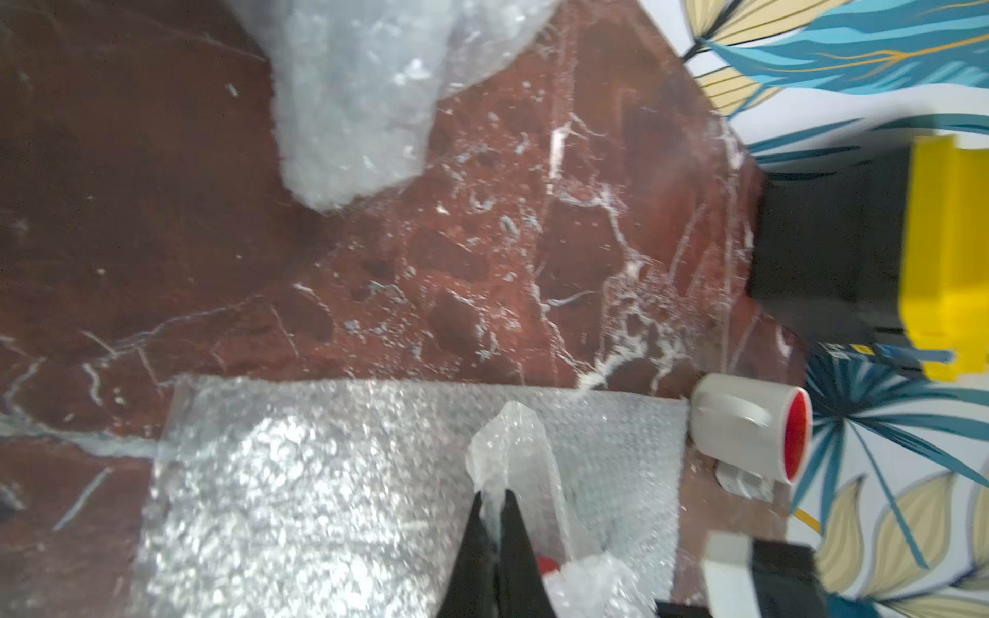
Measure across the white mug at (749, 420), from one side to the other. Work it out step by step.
Physical size ≈ 8.3 cm
Edge pixels: (741, 468), (757, 380)
Size in pixels = √((757 − 741)² + (468 − 380)²) = 89 px
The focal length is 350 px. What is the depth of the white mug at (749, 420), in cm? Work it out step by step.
Distance = focal length × physical size / size in pixels = 350 × 8.3 / 89 = 32.6 cm
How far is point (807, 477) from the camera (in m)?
0.607
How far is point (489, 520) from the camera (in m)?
0.080
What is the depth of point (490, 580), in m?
0.066
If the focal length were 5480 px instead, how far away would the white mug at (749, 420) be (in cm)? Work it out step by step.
Distance = focal length × physical size / size in pixels = 5480 × 8.3 / 89 = 511.1 cm
